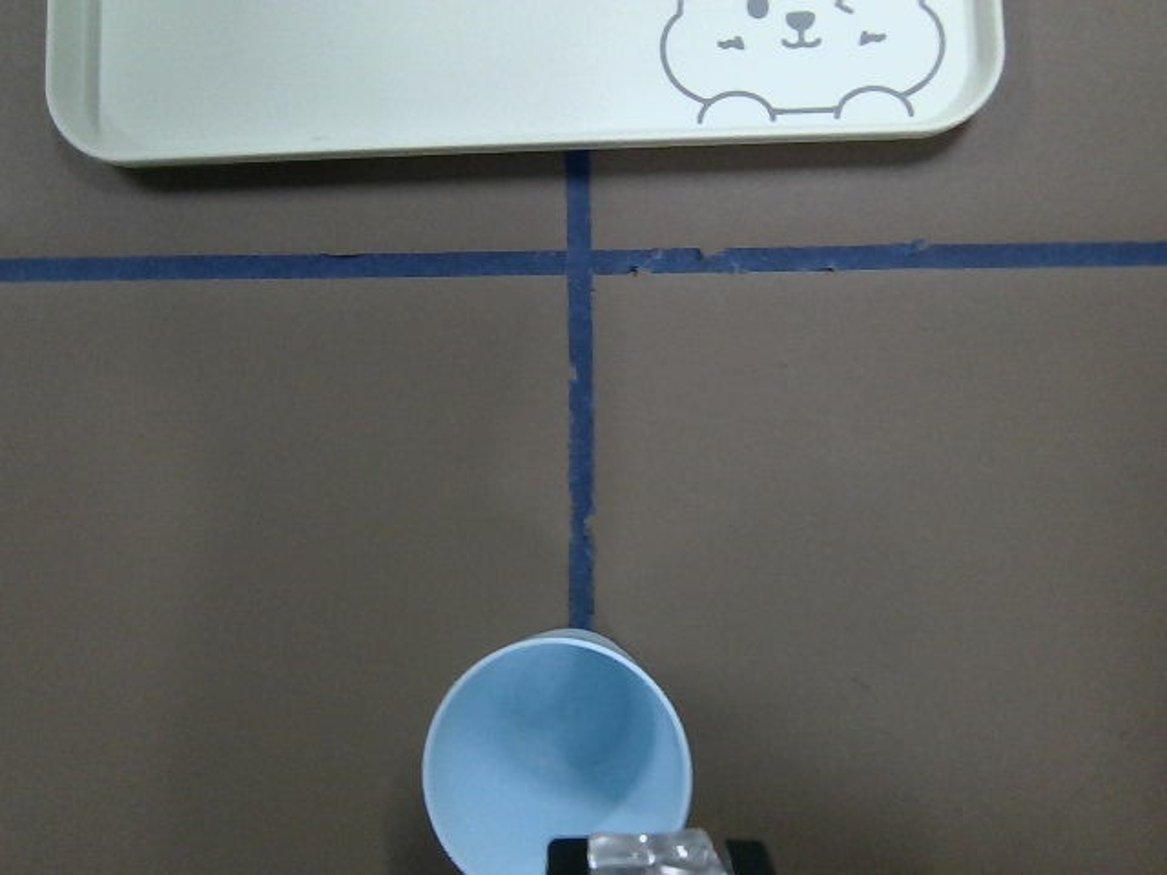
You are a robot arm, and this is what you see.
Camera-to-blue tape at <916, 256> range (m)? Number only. 0.331
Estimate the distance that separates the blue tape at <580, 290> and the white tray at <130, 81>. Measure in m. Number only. 0.207
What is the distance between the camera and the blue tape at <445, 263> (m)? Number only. 0.339
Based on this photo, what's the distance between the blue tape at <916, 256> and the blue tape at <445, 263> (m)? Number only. 0.186
